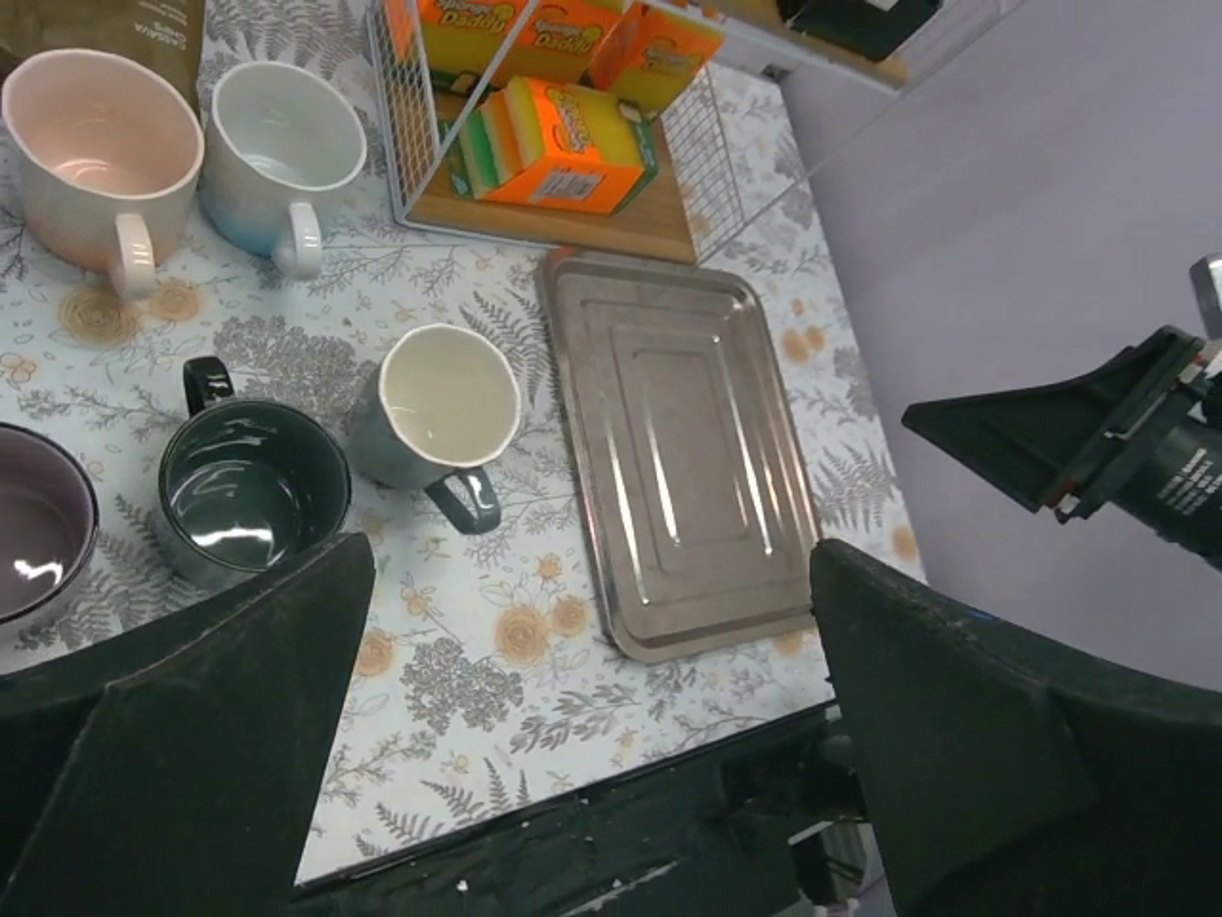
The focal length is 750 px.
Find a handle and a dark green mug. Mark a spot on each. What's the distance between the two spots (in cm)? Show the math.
Handle: at (472, 524), depth ~ 43.6 cm
Dark green mug: at (252, 482), depth ~ 44.1 cm
Gap across the image ~ 13.4 cm
Depth gap = 44.1 - 43.6 = 0.5 cm
Total distance = sqrt(gap across the image**2 + depth gap**2) = sqrt(13.4**2 + 0.5**2) = 13.4 cm
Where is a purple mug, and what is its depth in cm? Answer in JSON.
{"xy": [48, 501], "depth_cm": 37.7}
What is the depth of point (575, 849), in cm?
49.7
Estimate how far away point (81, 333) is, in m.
0.425
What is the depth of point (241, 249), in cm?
48.9
